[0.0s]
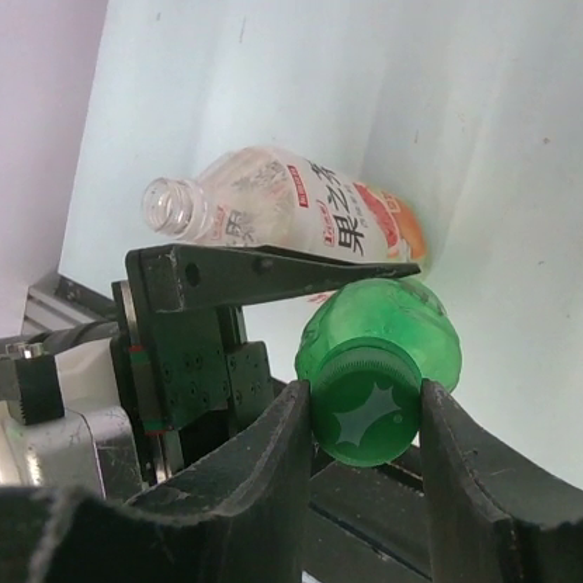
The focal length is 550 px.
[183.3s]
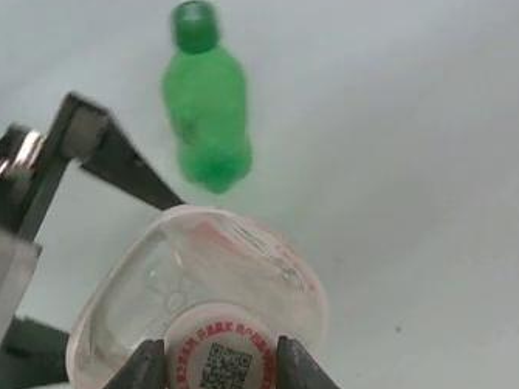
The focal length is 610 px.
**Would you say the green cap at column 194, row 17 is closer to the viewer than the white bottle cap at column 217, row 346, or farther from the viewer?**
Farther

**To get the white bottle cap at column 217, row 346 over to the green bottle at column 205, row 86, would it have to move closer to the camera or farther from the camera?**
Farther

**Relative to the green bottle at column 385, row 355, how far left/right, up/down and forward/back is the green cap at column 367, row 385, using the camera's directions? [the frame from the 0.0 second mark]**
Left 0.5 centimetres, then down 0.7 centimetres, then back 0.4 centimetres

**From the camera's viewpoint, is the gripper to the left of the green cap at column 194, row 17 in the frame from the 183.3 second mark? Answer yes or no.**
No

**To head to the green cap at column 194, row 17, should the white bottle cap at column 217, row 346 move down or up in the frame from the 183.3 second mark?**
Up

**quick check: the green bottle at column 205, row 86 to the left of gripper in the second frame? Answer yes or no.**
Yes

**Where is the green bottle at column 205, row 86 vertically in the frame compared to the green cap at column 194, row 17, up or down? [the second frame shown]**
Down

